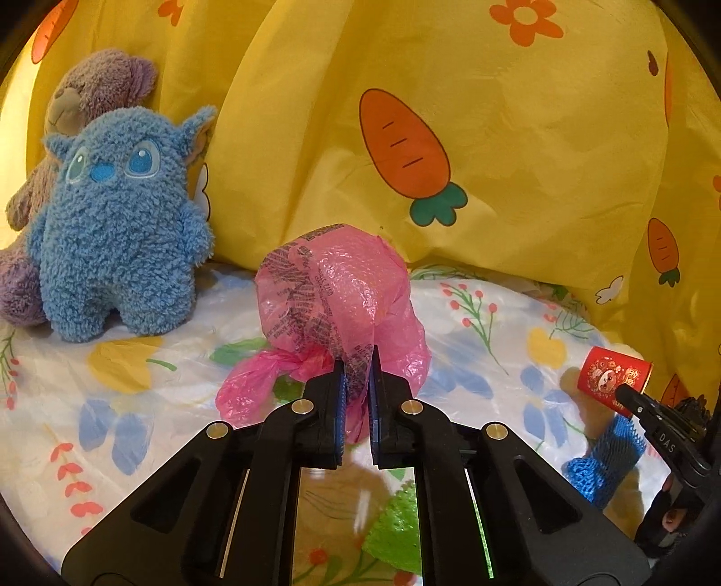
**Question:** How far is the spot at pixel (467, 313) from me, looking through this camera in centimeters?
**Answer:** 28.3 cm

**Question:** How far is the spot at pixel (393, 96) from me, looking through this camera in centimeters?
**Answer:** 22.1 cm

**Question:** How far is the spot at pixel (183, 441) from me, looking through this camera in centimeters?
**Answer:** 13.0 cm

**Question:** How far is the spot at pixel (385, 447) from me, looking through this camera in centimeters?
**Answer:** 6.5 cm

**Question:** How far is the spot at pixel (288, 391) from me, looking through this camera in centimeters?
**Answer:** 18.2 cm

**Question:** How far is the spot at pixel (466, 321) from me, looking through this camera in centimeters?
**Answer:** 27.6 cm

